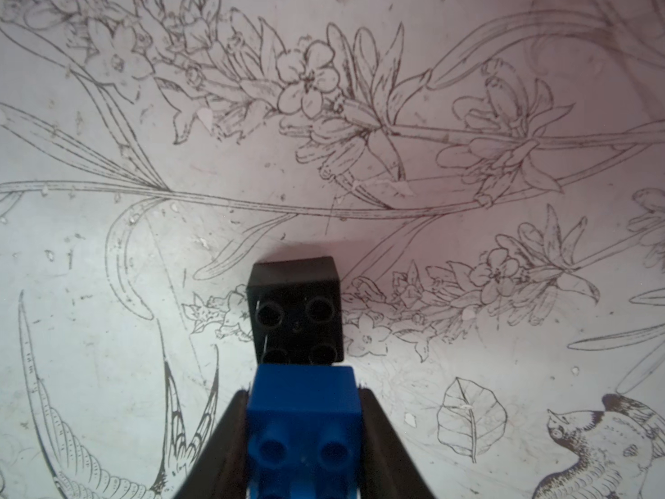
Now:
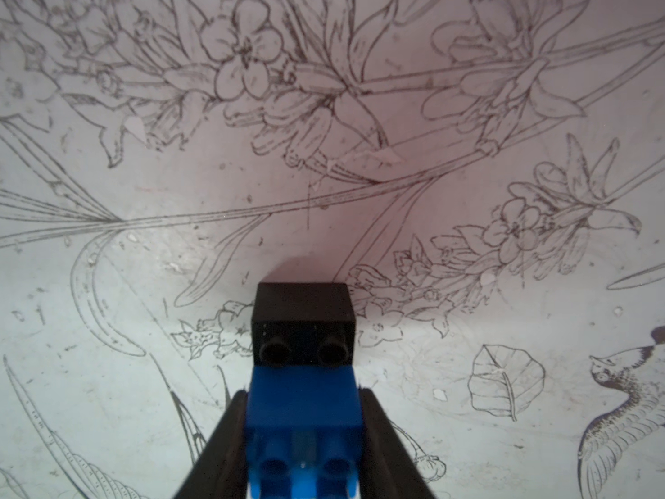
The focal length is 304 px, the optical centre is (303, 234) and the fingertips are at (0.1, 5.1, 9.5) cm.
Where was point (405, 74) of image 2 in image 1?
[428, 127]
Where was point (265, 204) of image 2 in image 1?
[294, 205]
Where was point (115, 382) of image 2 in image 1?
[117, 340]
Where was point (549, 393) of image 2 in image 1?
[509, 440]
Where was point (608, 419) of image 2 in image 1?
[558, 480]
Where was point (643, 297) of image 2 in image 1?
[597, 362]
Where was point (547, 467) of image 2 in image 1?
out of view
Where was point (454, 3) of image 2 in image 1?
[474, 84]
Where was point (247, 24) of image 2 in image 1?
[315, 61]
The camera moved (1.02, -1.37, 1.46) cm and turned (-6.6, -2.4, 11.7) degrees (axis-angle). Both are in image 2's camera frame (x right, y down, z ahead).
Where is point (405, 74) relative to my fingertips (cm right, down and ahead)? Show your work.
Match in image 1: (428, 127)
Lens distortion: small, but non-square pixels can throw off triangulation
Depth: about 8.5 cm
Right of the camera: about 2.9 cm
Down from the camera: about -4.2 cm
Offset = (right, down, depth) - fingertips = (2.9, -4.2, 8.5) - (0.1, 5.1, 9.5) = (2.8, -9.3, -1.0) cm
Between the fingers? no
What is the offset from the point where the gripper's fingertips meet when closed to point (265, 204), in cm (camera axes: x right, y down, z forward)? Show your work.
Match in image 1: (294, 205)
Lens distortion: small
Corrected for the turn = (294, 205) rotated by (6.6, 2.4, -11.7) degrees = (297, 171)
Shift in y = 171 - 204 = -33 px
Pixels from centre = 171 - 234 = -63 px
Depth = (focal length * move down - pixels from centre * move ahead) / shift = (304 * (-1.37) - (-63) * 1.46) / (-33) = (-416.48 - (-91.98)) / (-33) = -324.5 / (-33) = 9.8 cm
Right of the camera = (x - centre x) * depth / focal length = (265 - 303) * 9.8 / 304 = -1.2 cm
Down from the camera = (y - centre y) * depth / focal length = (204 - 234) * 9.8 / 304 = -1.0 cm
Offset = (right, down, depth) - fingertips = (-1.2, -1.0, 9.8) - (0.1, 5.1, 9.5) = (-1.3, -6.1, 0.3) cm
Between the fingers? no
